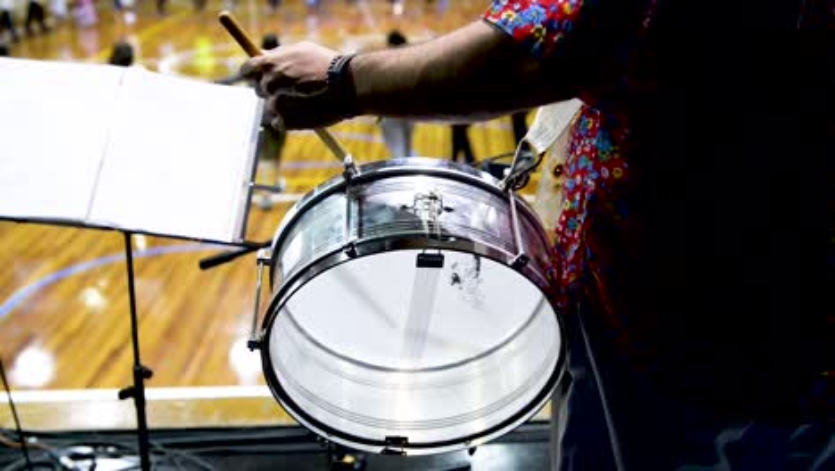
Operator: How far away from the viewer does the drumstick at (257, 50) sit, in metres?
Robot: approximately 1.47 metres
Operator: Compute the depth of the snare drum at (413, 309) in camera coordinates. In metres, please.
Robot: approximately 1.57 metres
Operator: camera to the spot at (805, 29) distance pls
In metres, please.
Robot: approximately 1.17 metres
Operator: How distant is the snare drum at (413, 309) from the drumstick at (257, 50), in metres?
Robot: approximately 0.39 metres
